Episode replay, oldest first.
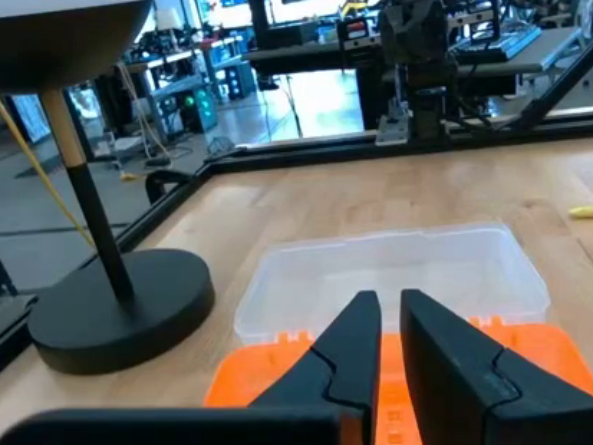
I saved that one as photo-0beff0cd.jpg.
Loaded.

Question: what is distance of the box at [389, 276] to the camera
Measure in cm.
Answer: About 40.5 cm from the camera.

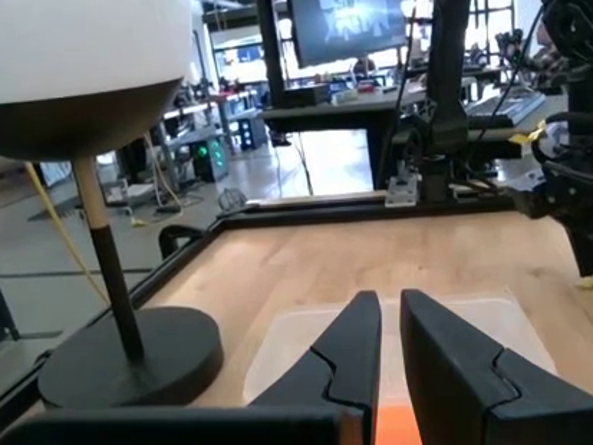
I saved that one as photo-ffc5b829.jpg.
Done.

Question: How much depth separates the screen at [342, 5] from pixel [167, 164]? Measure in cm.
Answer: Pixel [167, 164] is farther by 256.8 cm.

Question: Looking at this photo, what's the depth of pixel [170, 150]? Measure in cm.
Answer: It's 387.7 cm away.

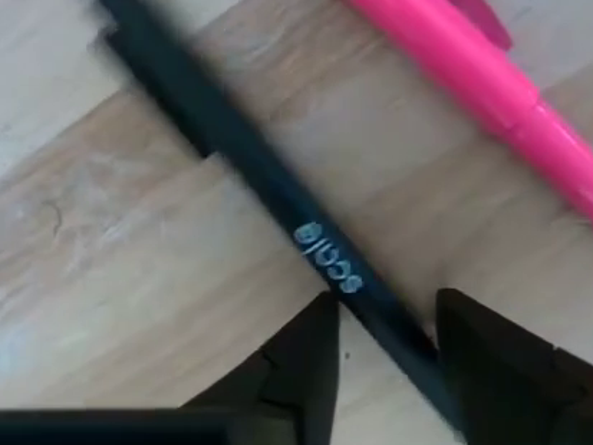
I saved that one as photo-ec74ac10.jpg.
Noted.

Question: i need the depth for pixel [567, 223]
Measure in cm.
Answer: That's 7.4 cm.

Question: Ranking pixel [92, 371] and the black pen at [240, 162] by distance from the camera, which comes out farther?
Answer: My answer is pixel [92, 371].

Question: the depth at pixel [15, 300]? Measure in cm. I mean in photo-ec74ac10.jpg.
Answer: Approximately 10.2 cm.

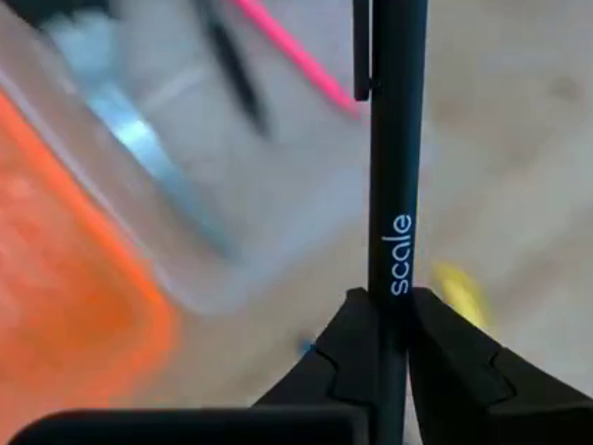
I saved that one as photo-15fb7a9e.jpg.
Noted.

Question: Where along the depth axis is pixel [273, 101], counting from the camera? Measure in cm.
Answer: I'd say 20.5 cm.

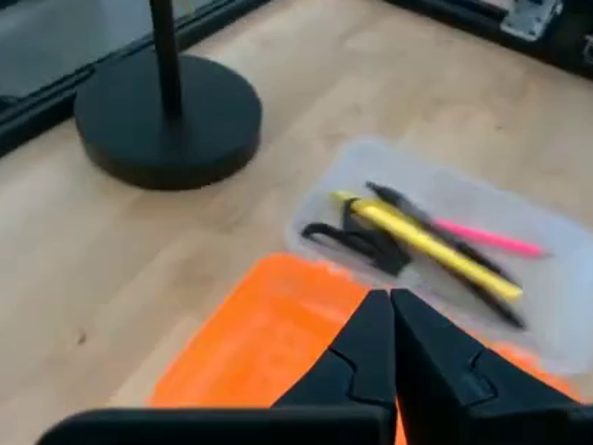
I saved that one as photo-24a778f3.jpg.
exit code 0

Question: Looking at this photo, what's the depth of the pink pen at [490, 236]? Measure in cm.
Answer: Roughly 36.4 cm.

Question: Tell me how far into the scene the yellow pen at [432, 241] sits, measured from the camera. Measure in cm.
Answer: Depth: 34.0 cm.

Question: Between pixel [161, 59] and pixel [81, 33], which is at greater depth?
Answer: Pixel [81, 33] is deeper.

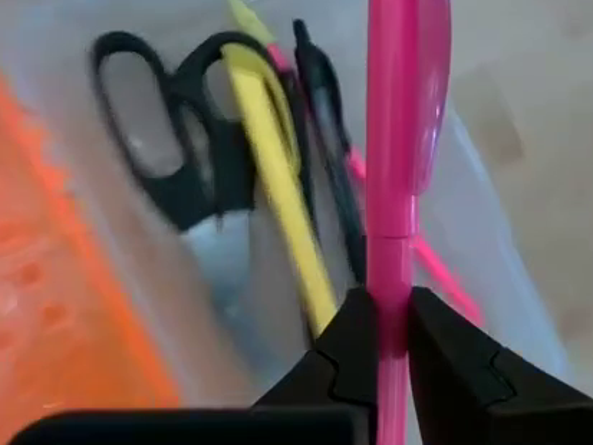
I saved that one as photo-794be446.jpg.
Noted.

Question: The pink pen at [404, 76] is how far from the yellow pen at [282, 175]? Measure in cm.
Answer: That's roughly 8.3 cm.

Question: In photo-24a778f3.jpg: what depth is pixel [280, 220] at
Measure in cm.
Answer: About 37.2 cm.

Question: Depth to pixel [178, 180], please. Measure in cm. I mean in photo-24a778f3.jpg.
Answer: 37.4 cm from the camera.

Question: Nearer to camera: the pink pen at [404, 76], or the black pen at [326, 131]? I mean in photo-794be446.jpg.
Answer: The closer one is the pink pen.

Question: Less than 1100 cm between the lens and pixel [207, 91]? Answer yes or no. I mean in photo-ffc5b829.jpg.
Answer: Yes.

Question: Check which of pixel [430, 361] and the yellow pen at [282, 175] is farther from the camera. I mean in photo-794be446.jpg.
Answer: The yellow pen at [282, 175] is the more distant one.

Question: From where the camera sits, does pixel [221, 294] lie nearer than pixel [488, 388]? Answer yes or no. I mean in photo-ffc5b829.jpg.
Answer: No.

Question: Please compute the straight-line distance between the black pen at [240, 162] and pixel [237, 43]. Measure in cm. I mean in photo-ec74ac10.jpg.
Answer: ~1.9 cm

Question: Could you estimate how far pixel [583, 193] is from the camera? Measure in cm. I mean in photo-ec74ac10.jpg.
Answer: It's 7.1 cm away.

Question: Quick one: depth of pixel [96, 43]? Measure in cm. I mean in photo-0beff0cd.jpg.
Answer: Roughly 29.9 cm.

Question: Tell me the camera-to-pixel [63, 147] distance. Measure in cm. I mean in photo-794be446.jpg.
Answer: About 16.0 cm from the camera.

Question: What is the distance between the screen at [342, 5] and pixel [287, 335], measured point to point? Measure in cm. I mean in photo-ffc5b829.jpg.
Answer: roughly 106.3 cm

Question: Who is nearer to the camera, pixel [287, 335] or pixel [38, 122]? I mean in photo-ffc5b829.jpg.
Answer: Going with pixel [38, 122].

